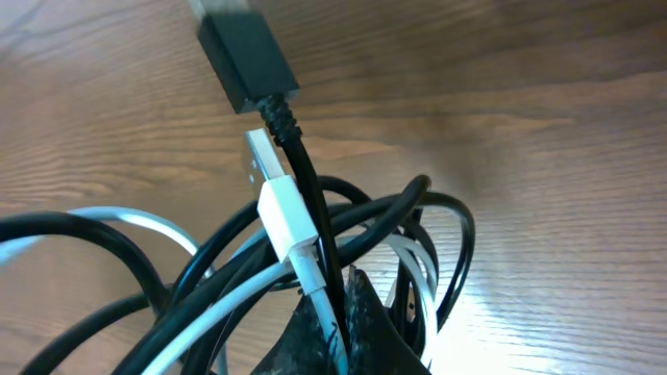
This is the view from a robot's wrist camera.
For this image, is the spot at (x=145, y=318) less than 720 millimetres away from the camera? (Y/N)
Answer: Y
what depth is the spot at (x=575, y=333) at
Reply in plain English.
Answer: The spot at (x=575, y=333) is at a depth of 199 millimetres.
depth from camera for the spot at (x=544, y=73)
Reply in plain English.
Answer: Judging by eye, the spot at (x=544, y=73) is 204 millimetres from the camera.
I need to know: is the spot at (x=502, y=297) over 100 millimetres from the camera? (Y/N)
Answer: Y
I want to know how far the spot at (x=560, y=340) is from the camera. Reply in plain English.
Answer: The image puts the spot at (x=560, y=340) at a depth of 202 millimetres.
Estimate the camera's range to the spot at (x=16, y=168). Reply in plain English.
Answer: From the viewpoint of this photo, the spot at (x=16, y=168) is 502 millimetres away.
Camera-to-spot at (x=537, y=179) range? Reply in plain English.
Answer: Seen from the camera, the spot at (x=537, y=179) lies at a depth of 207 millimetres.
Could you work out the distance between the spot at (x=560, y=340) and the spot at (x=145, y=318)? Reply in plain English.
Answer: The 3D distance between the spot at (x=560, y=340) and the spot at (x=145, y=318) comes to 389 millimetres.
